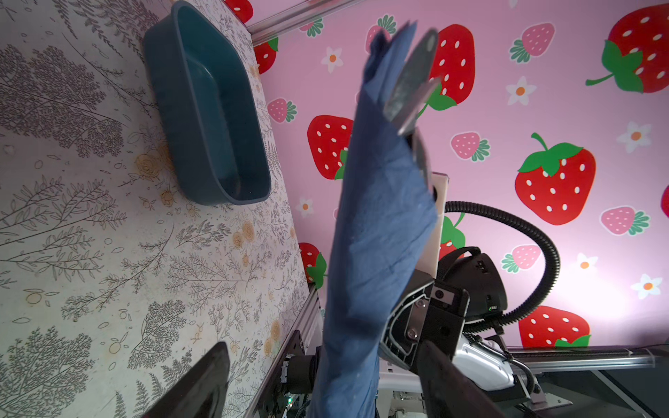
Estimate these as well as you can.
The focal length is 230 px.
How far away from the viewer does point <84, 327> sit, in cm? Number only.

19.4

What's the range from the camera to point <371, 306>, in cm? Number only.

8.0

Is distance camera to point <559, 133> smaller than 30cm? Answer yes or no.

no

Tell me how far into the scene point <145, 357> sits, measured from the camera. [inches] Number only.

9.3

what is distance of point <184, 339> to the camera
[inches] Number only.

11.1

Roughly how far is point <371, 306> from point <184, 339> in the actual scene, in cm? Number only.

29.4

